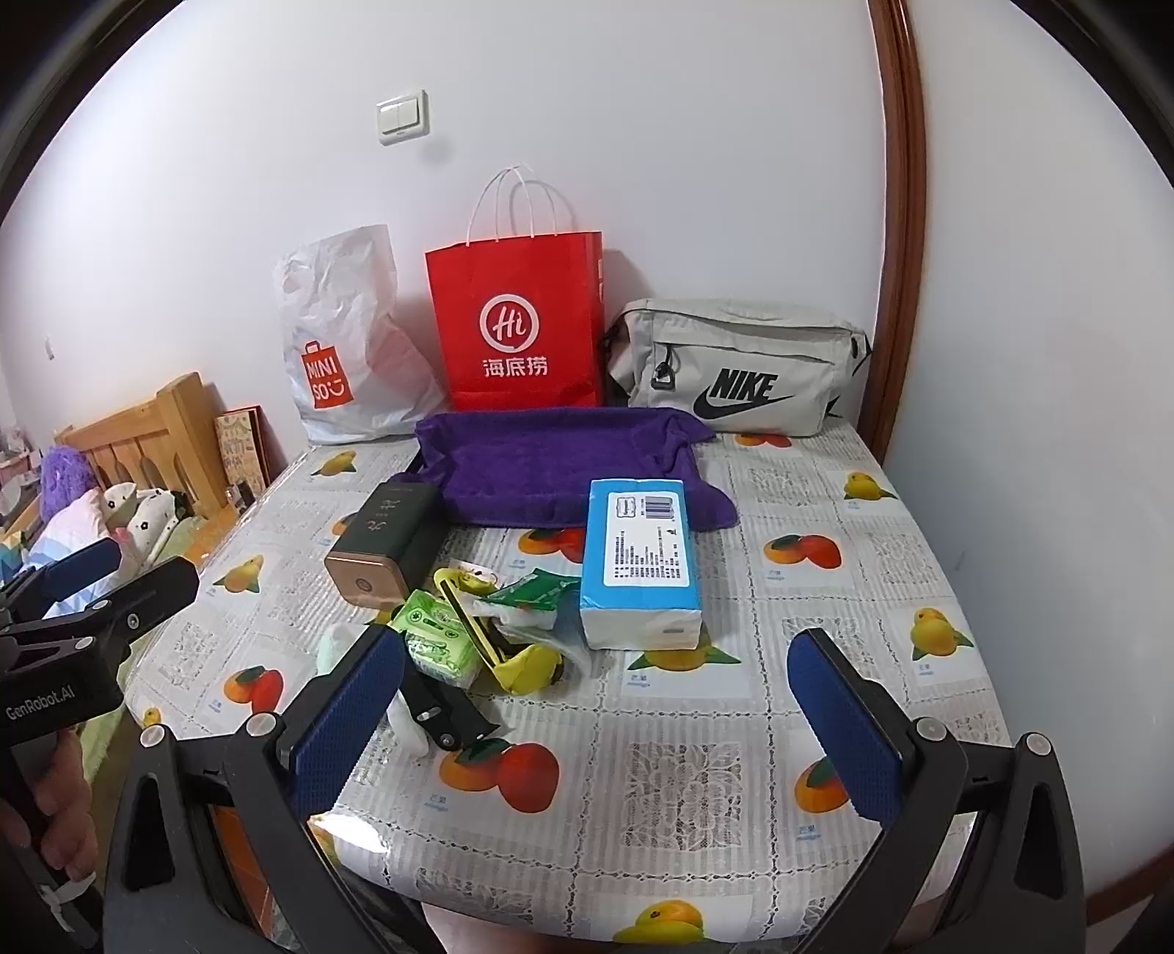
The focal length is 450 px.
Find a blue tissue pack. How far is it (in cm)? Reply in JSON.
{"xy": [642, 561], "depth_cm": 34.8}
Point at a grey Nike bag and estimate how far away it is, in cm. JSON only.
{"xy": [742, 374], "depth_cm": 57.3}
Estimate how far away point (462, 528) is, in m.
0.478
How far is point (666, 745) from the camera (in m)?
0.278
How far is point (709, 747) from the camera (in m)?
0.273
